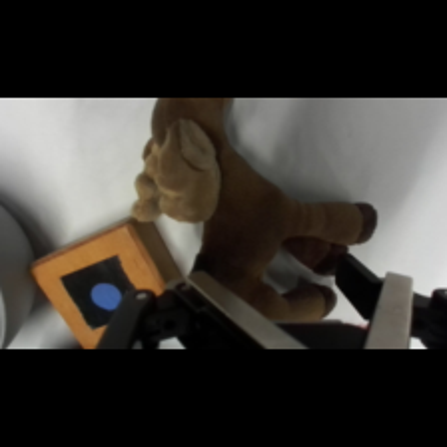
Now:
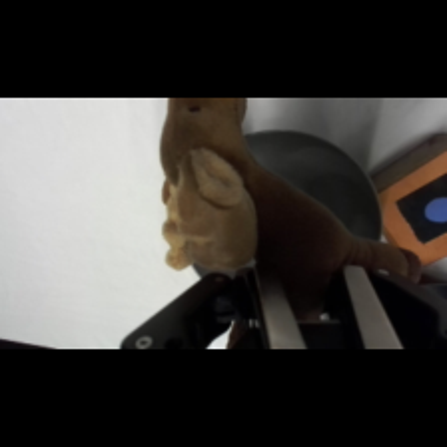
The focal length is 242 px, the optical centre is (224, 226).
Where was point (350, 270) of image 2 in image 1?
on the gripper
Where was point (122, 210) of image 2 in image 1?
out of view
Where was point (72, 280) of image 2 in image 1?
out of view
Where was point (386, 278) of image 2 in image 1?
on the gripper
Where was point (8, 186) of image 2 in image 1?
out of view
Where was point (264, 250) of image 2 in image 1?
moved
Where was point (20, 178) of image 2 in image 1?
out of view
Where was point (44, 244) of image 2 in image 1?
out of view
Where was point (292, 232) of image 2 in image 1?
moved
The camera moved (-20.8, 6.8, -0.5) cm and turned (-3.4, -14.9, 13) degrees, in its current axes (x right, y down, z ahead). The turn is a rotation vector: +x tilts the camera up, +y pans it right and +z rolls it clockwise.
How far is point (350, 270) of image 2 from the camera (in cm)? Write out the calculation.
Same point in image 1: it moves with the camera, so can't triangulate
Depth ≈ 10.9 cm
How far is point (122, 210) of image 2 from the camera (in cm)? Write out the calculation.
Same point in image 1: out of view, so can't triangulate
Depth ≈ 30.7 cm
